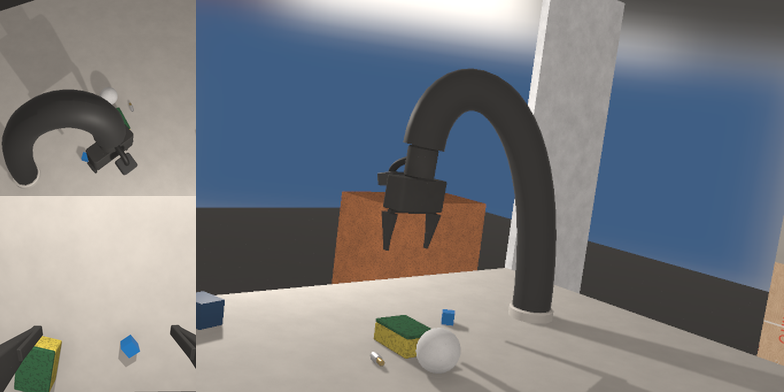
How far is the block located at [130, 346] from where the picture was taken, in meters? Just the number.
0.234
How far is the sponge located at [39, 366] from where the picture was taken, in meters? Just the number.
0.245
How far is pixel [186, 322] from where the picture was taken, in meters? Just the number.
0.236
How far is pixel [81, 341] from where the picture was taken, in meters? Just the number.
0.267
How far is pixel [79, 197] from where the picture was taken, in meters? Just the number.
0.207
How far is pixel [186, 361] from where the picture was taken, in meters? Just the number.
0.255
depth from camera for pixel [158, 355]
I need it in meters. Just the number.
0.258
